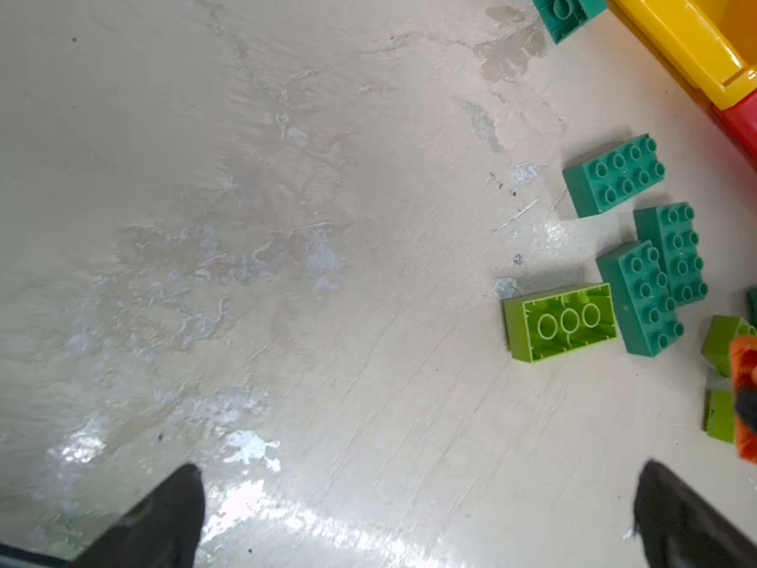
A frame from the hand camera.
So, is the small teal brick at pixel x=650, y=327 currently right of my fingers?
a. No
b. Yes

b.

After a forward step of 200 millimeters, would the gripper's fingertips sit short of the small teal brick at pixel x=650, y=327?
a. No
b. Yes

a.

